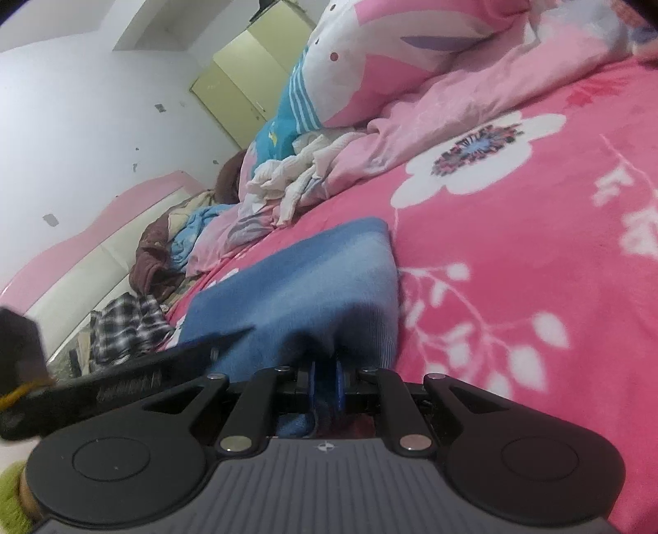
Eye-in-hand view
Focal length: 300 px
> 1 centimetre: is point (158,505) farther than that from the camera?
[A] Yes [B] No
A
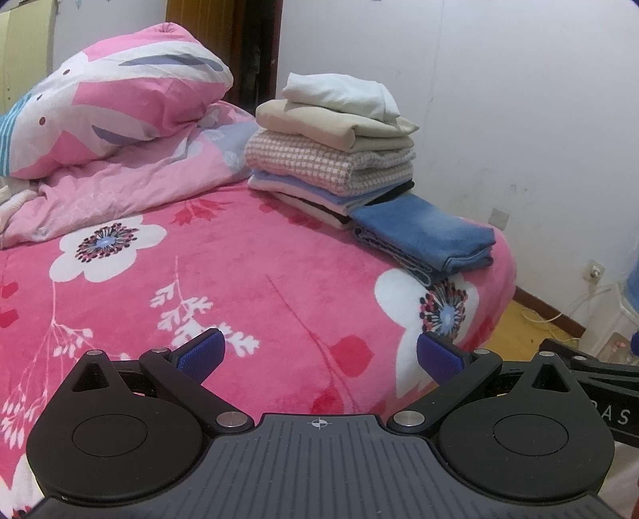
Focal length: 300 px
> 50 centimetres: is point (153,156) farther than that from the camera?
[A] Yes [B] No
A
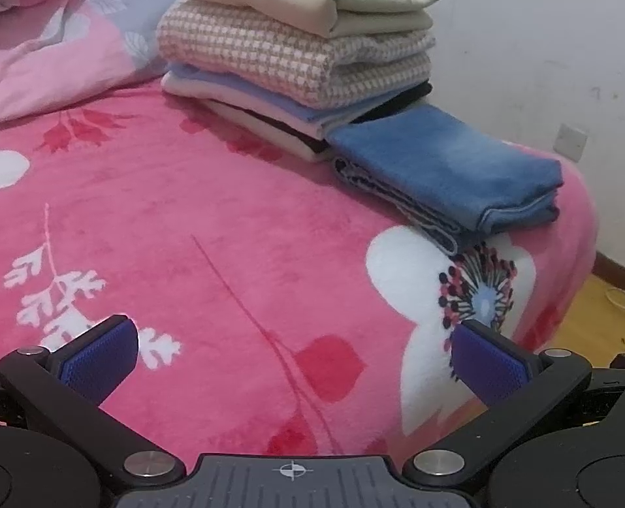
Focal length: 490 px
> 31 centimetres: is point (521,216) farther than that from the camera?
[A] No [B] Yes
B
